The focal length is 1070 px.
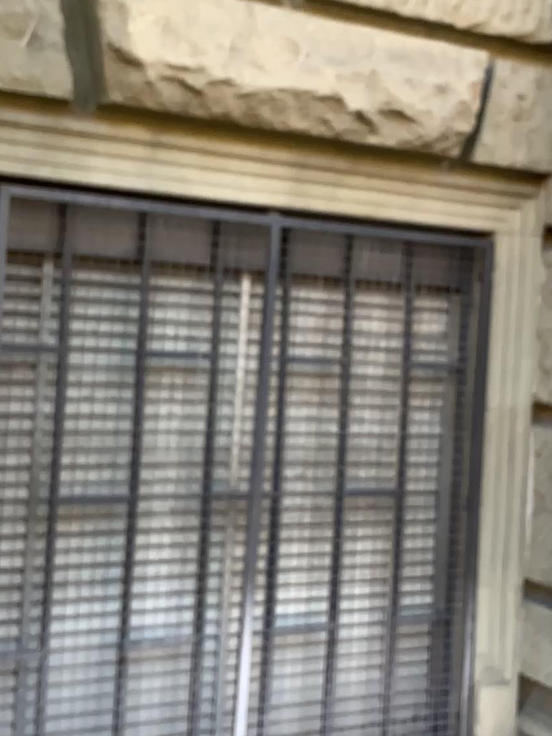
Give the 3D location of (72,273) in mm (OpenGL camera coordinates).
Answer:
(-501, 234, -2655)

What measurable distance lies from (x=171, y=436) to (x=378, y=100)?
40.2 inches

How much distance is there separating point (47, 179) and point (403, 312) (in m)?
1.10

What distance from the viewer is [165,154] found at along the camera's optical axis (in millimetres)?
2598

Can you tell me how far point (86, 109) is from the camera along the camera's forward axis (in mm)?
2460

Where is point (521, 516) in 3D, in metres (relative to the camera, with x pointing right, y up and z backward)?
(0.71, -0.43, -3.06)

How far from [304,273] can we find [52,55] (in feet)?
2.94

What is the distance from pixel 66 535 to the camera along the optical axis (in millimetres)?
2690

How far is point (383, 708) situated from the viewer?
3144mm

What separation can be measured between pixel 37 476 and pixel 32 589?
274mm

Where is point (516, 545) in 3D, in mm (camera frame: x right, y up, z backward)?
(696, -512, -3072)

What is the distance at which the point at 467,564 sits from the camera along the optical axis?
319 centimetres

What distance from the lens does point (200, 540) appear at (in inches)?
114

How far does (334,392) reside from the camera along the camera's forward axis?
302 centimetres

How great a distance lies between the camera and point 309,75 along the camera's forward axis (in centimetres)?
256

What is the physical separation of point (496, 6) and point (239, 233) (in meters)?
0.96

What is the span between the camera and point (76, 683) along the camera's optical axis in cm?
272

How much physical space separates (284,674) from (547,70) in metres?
1.84
